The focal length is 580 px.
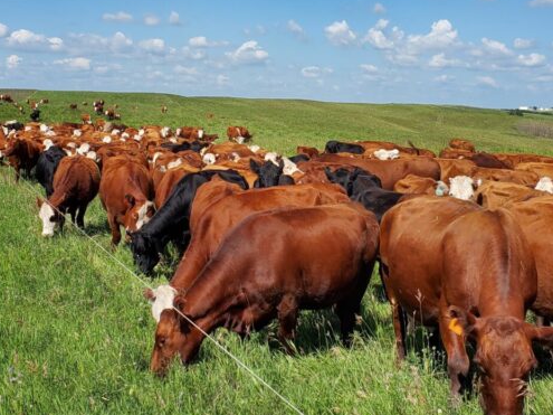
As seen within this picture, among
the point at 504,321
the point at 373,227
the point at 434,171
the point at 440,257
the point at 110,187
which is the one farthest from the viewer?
the point at 434,171

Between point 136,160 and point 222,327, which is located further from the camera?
point 136,160

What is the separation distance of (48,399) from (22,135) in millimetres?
26652

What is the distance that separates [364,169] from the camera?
1699cm

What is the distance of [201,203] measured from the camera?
10.3 m

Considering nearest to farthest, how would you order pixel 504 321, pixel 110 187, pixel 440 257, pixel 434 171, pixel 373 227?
1. pixel 504 321
2. pixel 440 257
3. pixel 373 227
4. pixel 110 187
5. pixel 434 171

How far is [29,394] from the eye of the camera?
5319mm

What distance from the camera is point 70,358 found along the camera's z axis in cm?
628

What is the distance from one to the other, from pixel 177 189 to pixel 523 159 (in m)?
15.6

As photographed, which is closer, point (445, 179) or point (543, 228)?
point (543, 228)

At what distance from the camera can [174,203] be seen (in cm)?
1145

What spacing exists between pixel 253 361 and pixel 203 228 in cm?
289

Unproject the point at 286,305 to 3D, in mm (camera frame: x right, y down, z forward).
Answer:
(114, 1128, 7024)

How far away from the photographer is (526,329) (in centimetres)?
524

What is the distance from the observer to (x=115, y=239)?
13.5 meters

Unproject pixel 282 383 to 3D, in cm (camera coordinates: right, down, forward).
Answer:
(5, 172, 605)

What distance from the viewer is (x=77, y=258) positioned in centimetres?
1113

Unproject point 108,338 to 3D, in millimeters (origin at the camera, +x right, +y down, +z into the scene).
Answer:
(-1949, 1492, 6967)

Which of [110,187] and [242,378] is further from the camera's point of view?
[110,187]

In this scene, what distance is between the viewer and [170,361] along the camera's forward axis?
630 cm

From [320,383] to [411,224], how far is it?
7.65 feet

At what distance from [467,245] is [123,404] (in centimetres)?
371

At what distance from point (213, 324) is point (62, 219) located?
8.26 metres
